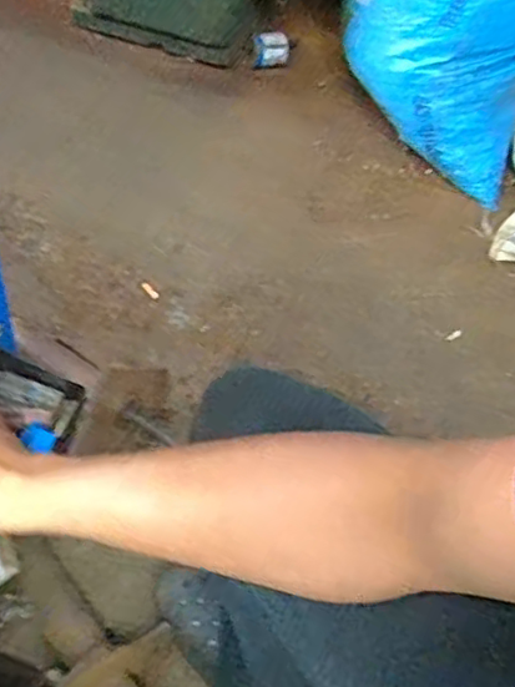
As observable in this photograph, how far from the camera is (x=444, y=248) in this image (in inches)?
51.25

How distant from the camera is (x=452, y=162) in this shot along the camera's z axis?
1372 millimetres

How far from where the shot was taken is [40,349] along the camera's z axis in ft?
3.322

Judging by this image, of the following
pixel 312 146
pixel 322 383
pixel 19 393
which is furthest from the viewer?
pixel 312 146

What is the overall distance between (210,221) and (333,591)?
89.6 cm

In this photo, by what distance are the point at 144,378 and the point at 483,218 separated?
0.726m

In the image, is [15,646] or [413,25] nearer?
[15,646]

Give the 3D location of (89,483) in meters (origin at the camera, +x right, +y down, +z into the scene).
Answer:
(-0.101, 0.081, 0.435)

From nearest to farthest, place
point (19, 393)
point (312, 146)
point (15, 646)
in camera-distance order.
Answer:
point (19, 393) → point (15, 646) → point (312, 146)

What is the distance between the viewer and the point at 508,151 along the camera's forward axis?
1388 mm

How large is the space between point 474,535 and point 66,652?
1.978 feet

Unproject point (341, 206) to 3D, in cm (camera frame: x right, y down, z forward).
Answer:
(15.4, -25.9, 133.7)

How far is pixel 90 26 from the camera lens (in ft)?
4.934

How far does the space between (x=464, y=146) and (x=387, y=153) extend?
0.155 metres

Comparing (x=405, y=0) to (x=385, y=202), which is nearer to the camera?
(x=405, y=0)

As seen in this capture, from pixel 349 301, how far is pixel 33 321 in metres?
0.517

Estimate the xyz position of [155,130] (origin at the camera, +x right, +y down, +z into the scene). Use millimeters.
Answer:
(-217, -453, 1466)

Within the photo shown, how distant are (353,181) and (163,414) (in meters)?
0.611

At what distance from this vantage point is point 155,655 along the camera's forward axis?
0.879 meters

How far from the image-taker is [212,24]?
144.6 centimetres

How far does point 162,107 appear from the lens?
1454 millimetres

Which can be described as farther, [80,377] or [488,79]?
[488,79]

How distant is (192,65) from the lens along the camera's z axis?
1.516m
